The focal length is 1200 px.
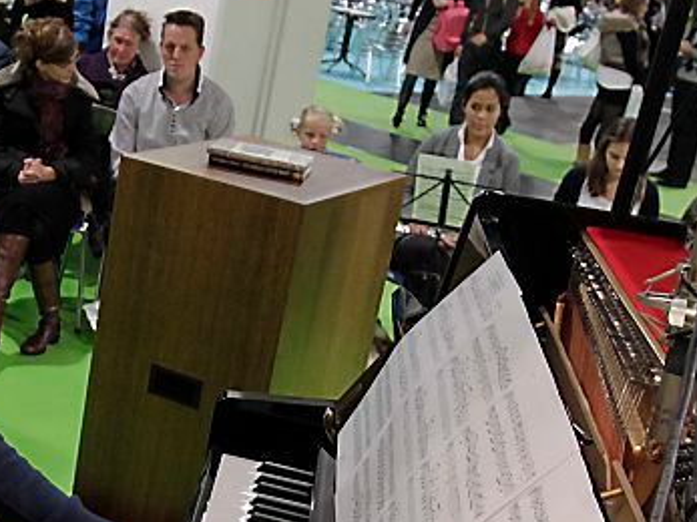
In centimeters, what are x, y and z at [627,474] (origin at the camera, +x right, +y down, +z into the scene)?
(37, 30, 172)

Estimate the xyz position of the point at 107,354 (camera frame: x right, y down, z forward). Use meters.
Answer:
(-0.70, 0.27, 3.45)

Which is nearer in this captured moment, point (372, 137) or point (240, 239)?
point (240, 239)

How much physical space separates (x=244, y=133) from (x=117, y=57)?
1011 millimetres

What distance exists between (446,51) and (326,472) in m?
11.3

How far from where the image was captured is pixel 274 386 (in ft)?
10.8

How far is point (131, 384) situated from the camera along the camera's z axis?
3.43m

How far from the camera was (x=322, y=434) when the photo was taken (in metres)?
2.24

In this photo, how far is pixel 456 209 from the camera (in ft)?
21.5

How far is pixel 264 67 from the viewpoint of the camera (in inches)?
276

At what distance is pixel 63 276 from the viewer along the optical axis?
644 centimetres

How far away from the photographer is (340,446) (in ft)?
6.50

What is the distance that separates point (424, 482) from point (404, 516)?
0.05 m

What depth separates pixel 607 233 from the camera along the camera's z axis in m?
2.75

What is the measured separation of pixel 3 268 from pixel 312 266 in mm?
2457

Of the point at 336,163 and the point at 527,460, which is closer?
the point at 527,460

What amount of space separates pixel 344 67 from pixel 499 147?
409 inches

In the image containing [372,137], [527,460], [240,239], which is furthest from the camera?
[372,137]

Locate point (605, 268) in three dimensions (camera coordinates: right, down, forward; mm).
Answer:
(489, 18, 2469)

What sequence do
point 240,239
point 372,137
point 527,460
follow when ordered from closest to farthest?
point 527,460
point 240,239
point 372,137

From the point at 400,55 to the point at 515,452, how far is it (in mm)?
15971

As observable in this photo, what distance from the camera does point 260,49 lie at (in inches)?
273
